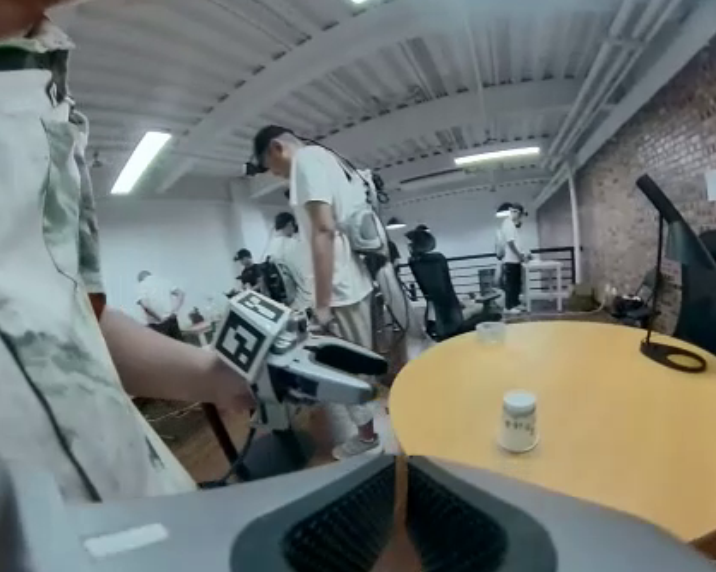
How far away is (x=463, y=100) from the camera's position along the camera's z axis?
237.5 cm

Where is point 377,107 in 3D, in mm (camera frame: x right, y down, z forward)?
(151, -2007, 2690)

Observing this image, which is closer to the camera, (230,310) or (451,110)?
(230,310)

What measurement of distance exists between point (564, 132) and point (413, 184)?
255.4 cm

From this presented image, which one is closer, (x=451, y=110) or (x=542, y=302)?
(x=451, y=110)

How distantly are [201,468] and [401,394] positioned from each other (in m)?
1.76

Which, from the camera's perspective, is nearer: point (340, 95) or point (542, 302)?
point (340, 95)

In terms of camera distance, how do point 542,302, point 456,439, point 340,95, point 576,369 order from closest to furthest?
point 456,439 → point 576,369 → point 340,95 → point 542,302

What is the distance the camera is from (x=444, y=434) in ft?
1.32

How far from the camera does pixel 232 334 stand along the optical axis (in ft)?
0.85

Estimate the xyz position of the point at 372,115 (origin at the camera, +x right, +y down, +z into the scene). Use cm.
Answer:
(10.7, -200.8, 286.2)

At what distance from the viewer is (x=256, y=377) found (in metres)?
0.26

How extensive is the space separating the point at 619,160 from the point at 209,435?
4.63 meters

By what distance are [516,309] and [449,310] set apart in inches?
86.21

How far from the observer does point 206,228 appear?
362.0 centimetres

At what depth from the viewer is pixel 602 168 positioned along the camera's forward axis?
2.17m

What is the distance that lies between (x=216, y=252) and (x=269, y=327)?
4045 millimetres

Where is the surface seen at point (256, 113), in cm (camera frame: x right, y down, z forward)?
(-90.8, -148.5, 207.8)

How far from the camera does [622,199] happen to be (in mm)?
1825

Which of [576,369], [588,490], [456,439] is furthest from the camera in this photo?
[576,369]

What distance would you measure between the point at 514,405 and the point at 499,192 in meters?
4.84

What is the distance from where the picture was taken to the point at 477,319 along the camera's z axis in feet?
5.55

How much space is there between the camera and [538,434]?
0.33 m
